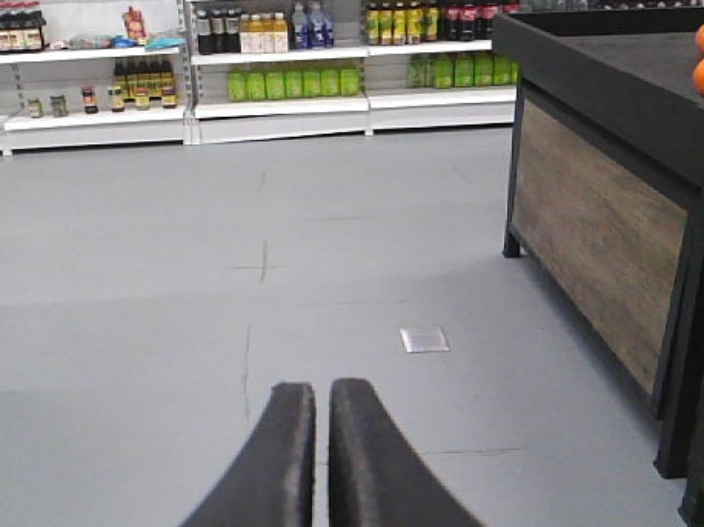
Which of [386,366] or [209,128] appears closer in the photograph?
[386,366]

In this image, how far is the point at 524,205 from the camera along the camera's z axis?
229.9 cm

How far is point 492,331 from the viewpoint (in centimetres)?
207.2

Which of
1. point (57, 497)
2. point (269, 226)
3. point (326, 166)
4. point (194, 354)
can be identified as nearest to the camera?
point (57, 497)

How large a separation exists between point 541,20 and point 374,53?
1.737 metres

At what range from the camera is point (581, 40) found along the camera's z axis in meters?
2.182

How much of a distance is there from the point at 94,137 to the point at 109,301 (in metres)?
1.813

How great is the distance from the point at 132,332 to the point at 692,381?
1.402 meters

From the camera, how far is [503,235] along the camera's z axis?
8.809 feet

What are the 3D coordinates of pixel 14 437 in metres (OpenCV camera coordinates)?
(-0.754, 0.388, 1.685)

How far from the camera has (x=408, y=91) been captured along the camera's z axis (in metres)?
4.133

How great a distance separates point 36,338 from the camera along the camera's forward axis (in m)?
2.087

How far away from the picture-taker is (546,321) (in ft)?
6.915

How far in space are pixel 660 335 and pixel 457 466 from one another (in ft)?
1.547

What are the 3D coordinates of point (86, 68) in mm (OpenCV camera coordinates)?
(-1412, -1041, 3985)

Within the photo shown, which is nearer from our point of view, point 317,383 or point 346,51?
point 317,383

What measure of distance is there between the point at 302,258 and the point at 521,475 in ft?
3.924

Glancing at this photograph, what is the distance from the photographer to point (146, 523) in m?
1.440

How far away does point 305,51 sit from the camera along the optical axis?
3.840m

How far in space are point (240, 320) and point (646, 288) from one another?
109.3 centimetres

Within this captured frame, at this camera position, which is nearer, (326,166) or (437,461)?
(437,461)

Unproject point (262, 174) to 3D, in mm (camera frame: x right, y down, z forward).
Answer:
(-407, -402, 3399)

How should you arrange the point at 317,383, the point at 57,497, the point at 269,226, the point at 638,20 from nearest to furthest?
the point at 57,497 → the point at 317,383 → the point at 638,20 → the point at 269,226
